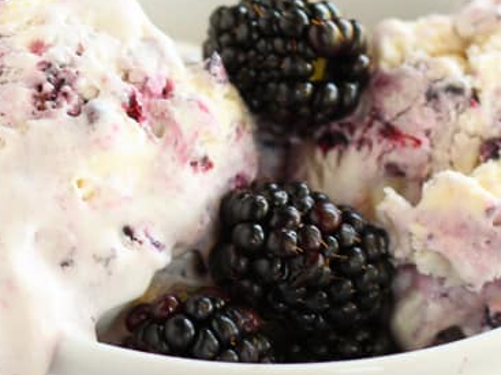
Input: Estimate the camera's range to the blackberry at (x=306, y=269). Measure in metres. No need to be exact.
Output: Roughly 0.36 metres from the viewpoint.
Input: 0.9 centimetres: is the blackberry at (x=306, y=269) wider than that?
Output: yes
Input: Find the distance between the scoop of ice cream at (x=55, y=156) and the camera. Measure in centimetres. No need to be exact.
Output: About 36 centimetres from the camera.
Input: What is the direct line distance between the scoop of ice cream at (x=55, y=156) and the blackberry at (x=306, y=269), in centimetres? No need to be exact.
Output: It comes to 4 centimetres.
